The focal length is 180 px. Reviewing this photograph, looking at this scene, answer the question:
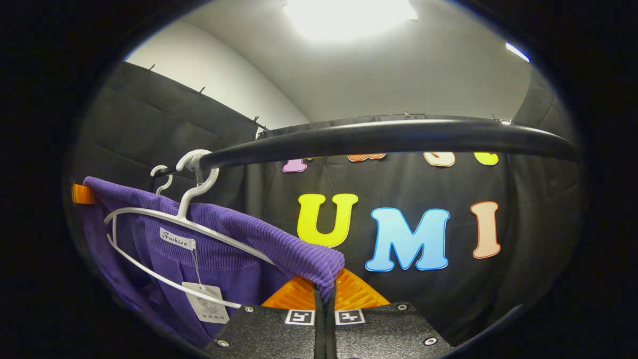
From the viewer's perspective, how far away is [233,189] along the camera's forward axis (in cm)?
112.2

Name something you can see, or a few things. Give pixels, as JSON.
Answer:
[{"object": "black rail", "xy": [387, 137]}, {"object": "purple sweater", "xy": [211, 246]}, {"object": "white hanger", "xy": [150, 212]}, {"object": "paper tag", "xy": [206, 303]}]

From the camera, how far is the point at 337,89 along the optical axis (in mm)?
2039

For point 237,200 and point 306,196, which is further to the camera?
point 237,200

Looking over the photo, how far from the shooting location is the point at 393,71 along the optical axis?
1502 mm

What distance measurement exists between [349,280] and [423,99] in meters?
2.573

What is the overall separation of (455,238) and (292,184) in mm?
906

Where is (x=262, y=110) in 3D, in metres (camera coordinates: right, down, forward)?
(-0.663, -0.922, 1.787)

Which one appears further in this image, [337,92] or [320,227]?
[337,92]

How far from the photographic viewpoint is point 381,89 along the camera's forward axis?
1.864m

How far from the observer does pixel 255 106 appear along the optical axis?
1.667 meters

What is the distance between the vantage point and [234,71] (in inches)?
52.35

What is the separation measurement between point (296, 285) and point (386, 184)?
0.737m

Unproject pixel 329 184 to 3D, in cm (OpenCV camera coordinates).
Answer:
(5.7, 2.7, 88.9)

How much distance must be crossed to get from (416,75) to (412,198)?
1869 millimetres

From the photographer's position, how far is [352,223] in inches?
28.71

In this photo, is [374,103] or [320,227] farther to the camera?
[374,103]

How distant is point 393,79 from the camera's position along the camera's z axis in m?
1.633
